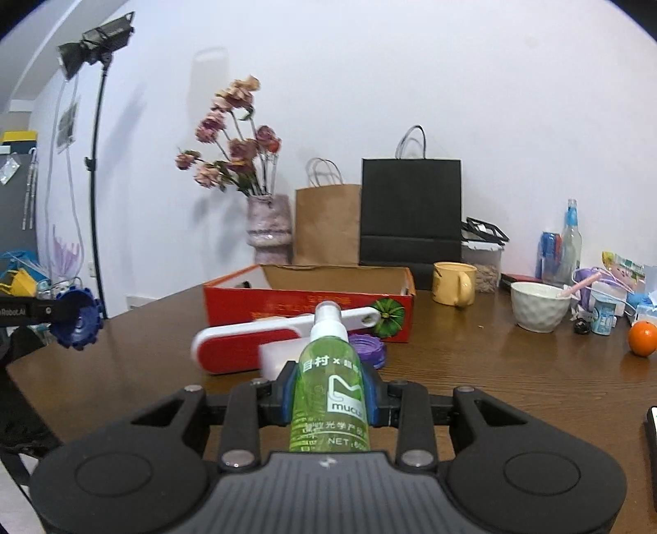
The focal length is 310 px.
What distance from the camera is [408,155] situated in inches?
30.23

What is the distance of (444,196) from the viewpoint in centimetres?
66.6

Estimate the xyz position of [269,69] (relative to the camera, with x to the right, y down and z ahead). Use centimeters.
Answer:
(-20.4, -77.1, 81.4)

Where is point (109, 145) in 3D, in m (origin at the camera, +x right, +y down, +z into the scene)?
(-1.153, -0.787, 1.140)

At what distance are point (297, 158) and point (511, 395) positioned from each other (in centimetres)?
85.3

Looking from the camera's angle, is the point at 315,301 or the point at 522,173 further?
the point at 522,173

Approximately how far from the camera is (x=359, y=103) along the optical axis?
2.518ft

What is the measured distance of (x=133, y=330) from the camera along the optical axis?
0.475 m

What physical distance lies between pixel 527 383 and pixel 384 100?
0.808m

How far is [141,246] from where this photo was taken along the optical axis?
1.196 metres

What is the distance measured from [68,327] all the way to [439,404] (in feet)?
0.893

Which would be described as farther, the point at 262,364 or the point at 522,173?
the point at 522,173

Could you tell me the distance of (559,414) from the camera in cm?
23.0

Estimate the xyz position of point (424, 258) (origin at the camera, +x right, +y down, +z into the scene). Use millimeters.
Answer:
(231, -91, 718)

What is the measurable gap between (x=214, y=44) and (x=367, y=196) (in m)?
0.940

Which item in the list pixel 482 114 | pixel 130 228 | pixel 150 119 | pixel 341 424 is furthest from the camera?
pixel 130 228

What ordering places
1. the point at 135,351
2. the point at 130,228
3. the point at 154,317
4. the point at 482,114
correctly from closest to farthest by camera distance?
the point at 135,351
the point at 154,317
the point at 482,114
the point at 130,228

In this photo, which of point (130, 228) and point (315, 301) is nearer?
point (315, 301)

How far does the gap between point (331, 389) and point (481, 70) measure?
0.960 meters

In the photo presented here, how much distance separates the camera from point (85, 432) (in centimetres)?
20.8

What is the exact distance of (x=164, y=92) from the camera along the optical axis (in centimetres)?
96.4

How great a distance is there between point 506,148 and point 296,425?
883 millimetres

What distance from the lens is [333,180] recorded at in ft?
2.810
